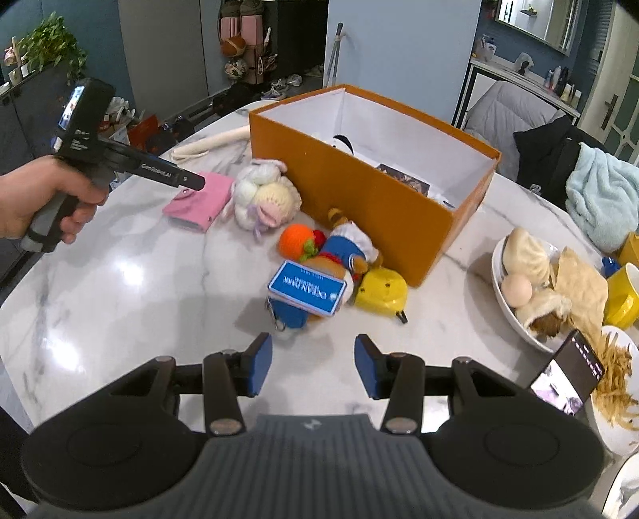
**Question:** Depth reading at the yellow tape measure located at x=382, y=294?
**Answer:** about 30.5cm

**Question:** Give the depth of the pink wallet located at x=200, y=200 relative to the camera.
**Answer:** about 38.5cm

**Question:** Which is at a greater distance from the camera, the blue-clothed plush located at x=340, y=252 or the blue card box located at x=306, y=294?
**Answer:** the blue-clothed plush

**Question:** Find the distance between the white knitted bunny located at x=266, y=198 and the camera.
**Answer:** about 33.0cm

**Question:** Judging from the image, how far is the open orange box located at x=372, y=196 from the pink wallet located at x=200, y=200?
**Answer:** about 23.4cm

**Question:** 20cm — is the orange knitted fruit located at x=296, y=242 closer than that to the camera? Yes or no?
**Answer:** no

